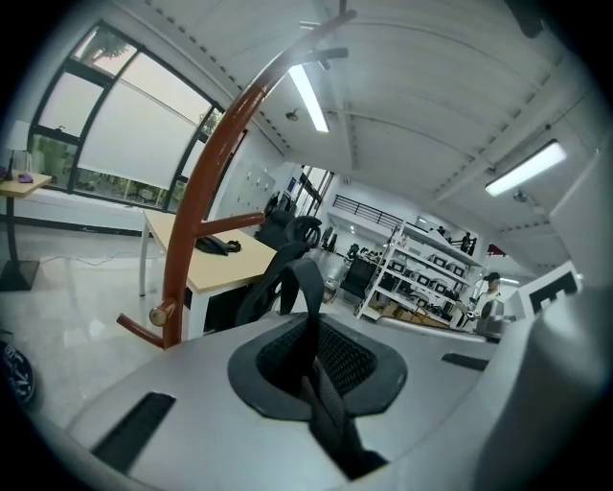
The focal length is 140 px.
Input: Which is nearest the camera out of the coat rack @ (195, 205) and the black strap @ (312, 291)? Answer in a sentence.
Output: Between the coat rack @ (195, 205) and the black strap @ (312, 291), the lens is nearest to the black strap.
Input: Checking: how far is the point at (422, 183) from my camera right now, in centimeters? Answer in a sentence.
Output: Relative to the camera, the point at (422, 183) sits at a depth of 227.5 cm.
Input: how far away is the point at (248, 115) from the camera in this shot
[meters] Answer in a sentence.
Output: The point at (248, 115) is at a depth of 0.135 m.
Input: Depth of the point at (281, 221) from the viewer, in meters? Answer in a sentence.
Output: The point at (281, 221) has a depth from the camera of 1.680 m.
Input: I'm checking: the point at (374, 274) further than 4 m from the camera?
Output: no
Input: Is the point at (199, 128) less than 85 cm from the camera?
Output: no
